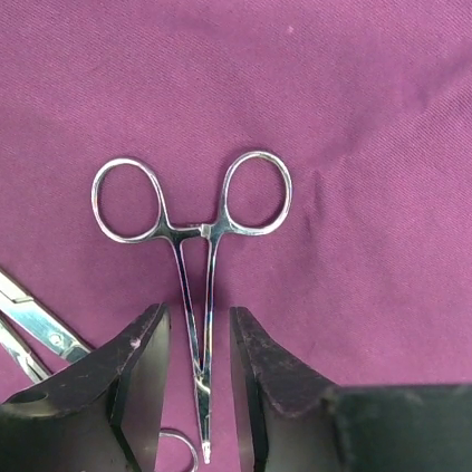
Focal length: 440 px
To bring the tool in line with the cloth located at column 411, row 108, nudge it right.
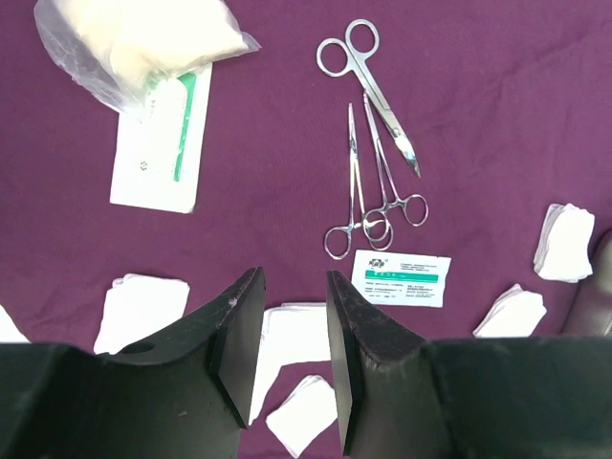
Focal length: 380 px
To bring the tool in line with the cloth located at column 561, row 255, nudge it right.
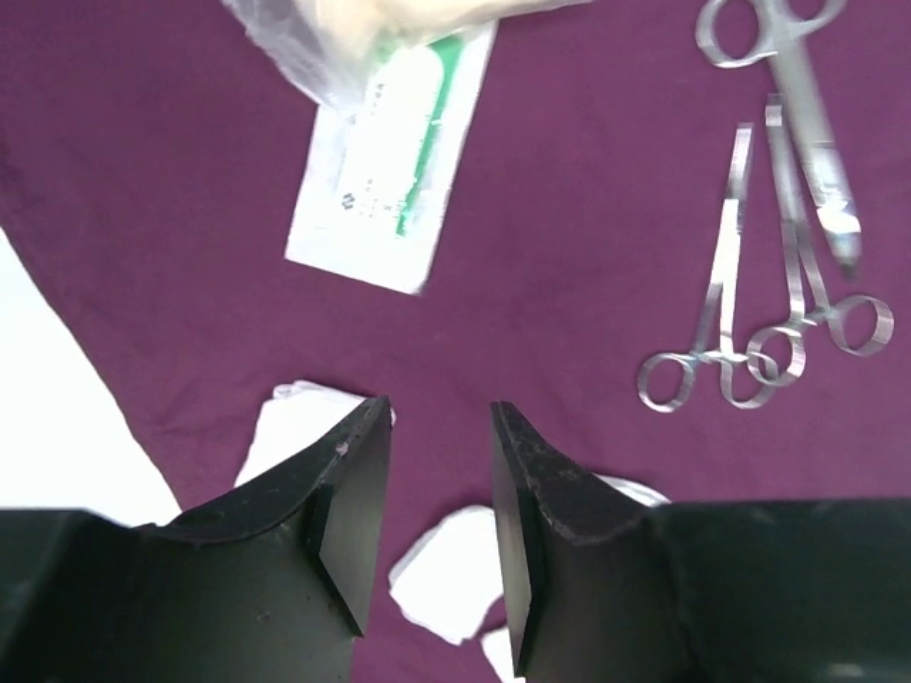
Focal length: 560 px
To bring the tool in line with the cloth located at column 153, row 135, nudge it left.
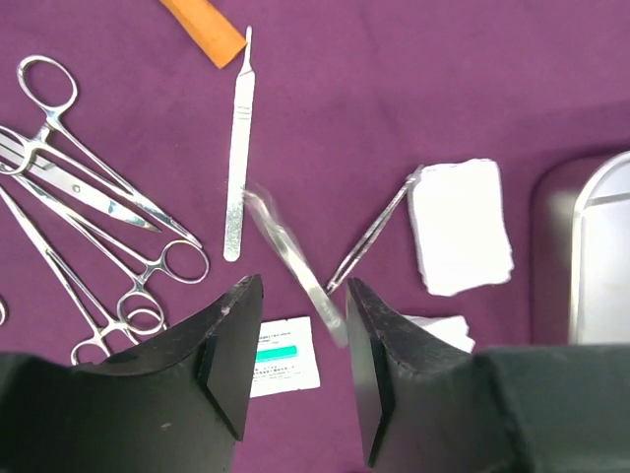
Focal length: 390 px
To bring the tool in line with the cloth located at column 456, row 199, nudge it right.
